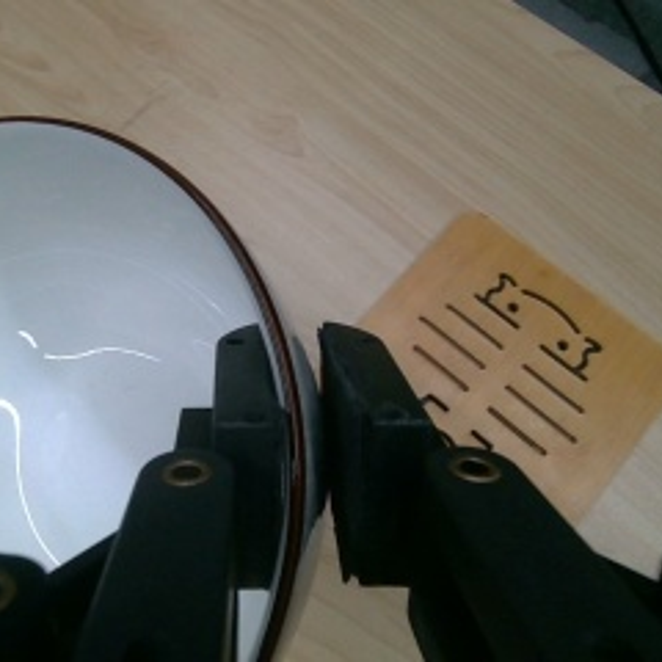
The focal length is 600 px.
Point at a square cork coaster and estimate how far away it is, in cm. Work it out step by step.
Pixel: (542, 379)
Opposite edges: (400, 277), (634, 448)
Span in the image = √((634 - 400)² + (448 - 277)²) = 290 px
True span ≈ 14.4 cm
Depth = focal length · true span / span in the image = 600 · 14.4 / 290 = 29.8 cm
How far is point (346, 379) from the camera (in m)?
0.09
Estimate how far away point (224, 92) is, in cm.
37.5
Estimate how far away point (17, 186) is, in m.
0.14
